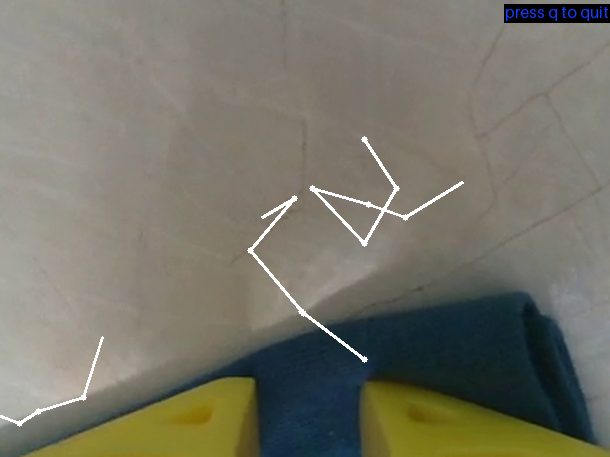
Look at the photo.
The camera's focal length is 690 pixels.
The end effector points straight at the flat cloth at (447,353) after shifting 1.7 cm right and 1.2 cm up.
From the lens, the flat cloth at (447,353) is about 8.6 cm away.
